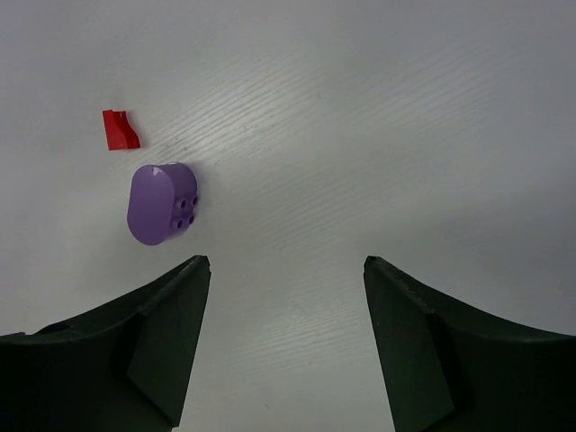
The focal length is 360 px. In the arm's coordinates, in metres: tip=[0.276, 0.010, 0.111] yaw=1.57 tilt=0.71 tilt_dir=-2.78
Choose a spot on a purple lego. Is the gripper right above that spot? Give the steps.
Purple lego: pixel (165, 189)
Going straight down, the gripper lands at: (333, 213)
Error right in the picture: about -0.119 m
Error up in the picture: about 0.018 m
Picture right, in the arm's axes = (cos(yaw), sin(yaw)) = (cos(1.57), sin(1.57)) = (0.001, 1.000)
Picture up, in the arm's axes = (-sin(yaw), cos(yaw)) = (-1.000, 0.001)
Move = error right * picture right + error up * picture up = -0.119 * (0.001, 1.000) + 0.018 * (-1.000, 0.001) = (-0.018, -0.119) m
Goal = tip + move = (0.276, 0.010) + (-0.018, -0.119) = (0.258, -0.109) m
Length of the move = sqrt((-0.018)^2 + (-0.119)^2) = 0.120 m
Lined up (within 0.02 m)? 0.120 >= 0.02, so no
